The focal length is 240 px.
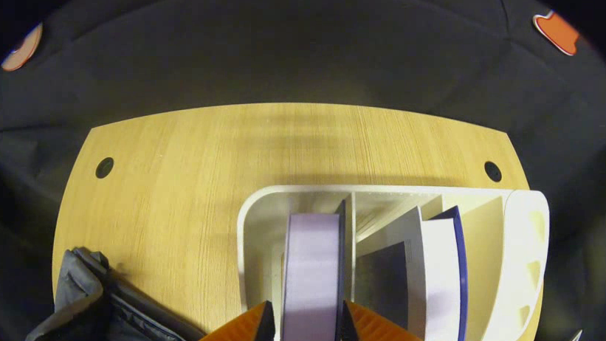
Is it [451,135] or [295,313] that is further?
[451,135]

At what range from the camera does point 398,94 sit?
42.0 centimetres

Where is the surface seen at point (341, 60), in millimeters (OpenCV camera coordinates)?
(61, -204, 344)

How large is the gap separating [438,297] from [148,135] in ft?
1.827

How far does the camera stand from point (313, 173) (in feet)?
1.268

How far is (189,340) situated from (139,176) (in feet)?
1.132

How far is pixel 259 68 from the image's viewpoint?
14.24 inches

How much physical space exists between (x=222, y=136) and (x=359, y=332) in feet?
1.371

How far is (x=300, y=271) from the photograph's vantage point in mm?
128

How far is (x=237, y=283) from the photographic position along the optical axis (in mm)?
299

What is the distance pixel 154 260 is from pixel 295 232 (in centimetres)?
31.3

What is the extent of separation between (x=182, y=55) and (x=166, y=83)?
0.086 metres

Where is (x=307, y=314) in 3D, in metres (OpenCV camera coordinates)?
(0.003, 0.091, 0.110)

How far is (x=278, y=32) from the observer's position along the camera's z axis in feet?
0.942

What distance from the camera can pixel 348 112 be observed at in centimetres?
46.1

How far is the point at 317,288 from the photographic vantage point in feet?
0.399

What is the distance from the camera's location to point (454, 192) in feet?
0.603

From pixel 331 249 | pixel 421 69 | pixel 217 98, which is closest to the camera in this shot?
pixel 331 249

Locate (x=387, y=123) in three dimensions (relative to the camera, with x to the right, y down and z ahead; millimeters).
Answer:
(168, -112, 452)

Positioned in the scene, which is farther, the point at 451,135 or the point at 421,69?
the point at 451,135

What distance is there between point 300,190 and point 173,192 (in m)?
0.293

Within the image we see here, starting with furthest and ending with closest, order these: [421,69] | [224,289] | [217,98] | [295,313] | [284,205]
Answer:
[217,98] → [421,69] → [224,289] → [284,205] → [295,313]

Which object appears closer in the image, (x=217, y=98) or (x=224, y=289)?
(x=224, y=289)
